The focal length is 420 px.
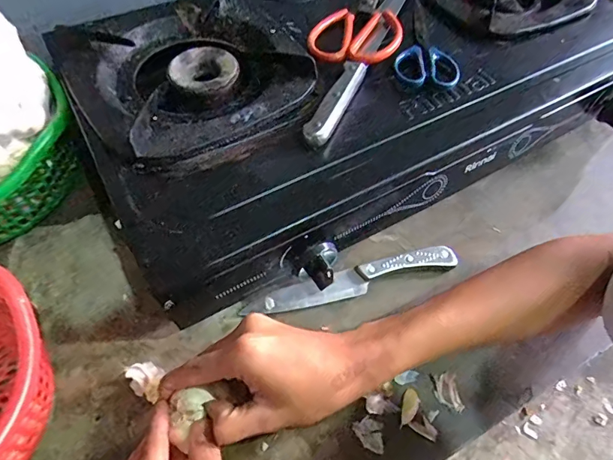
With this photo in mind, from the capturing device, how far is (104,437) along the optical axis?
0.344 metres

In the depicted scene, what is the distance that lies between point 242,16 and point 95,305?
1.095 feet

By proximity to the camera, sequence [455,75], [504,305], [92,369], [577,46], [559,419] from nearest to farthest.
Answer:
[504,305]
[92,369]
[455,75]
[577,46]
[559,419]

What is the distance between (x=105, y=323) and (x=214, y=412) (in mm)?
156

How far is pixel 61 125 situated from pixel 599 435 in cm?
128.7

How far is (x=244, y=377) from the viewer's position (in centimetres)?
28.9

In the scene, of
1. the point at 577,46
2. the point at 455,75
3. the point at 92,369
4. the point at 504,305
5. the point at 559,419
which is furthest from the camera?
the point at 559,419

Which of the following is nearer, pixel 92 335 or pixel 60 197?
pixel 92 335

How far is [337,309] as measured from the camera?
0.391 m

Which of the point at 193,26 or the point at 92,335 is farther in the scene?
the point at 193,26

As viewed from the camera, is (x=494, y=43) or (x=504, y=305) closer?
(x=504, y=305)

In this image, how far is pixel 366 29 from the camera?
1.485 feet

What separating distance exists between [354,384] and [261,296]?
0.421 ft

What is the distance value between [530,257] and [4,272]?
414 mm

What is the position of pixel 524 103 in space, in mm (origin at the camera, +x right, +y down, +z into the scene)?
(231, -134, 422)

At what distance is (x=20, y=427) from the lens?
0.309 metres

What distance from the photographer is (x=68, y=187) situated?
0.463 metres

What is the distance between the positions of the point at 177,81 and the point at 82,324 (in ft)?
0.785

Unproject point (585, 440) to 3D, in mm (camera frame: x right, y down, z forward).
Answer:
(706, 532, 989)

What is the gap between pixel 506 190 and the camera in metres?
0.449

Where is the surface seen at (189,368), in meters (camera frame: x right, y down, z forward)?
(-0.080, 0.096, 0.302)

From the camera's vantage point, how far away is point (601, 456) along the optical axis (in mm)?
962

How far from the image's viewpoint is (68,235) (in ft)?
1.472
